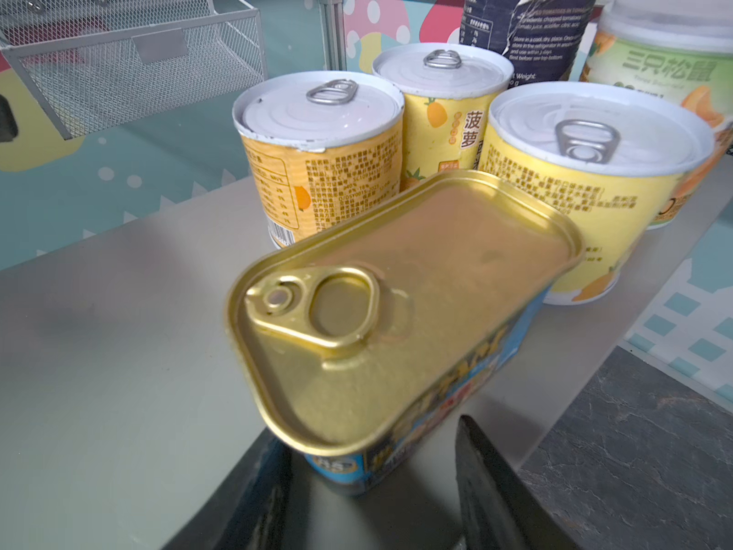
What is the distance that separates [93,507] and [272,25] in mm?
670

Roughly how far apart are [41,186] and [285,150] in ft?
1.783

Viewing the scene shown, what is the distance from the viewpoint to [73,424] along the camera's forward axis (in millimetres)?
112

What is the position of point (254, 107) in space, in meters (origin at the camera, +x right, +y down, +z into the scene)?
(-0.051, -0.072, 0.138)

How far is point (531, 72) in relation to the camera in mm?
172

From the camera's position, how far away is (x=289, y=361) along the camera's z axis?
71mm

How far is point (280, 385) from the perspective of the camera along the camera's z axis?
67 millimetres

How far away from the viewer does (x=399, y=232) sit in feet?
0.325

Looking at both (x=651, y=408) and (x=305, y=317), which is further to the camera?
(x=651, y=408)

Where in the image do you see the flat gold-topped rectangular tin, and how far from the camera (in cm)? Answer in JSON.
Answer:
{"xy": [417, 286], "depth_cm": 8.3}

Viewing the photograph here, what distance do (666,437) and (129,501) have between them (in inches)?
23.46

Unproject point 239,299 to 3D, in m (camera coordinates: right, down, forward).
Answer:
(-0.033, 0.006, 0.082)

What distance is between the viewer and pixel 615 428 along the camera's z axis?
428mm

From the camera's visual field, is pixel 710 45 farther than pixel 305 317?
Yes

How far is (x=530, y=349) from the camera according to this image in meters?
0.123

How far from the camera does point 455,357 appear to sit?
7.0 centimetres

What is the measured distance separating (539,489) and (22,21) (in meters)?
0.797

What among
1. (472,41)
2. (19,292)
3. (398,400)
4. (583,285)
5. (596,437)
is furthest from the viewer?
(596,437)
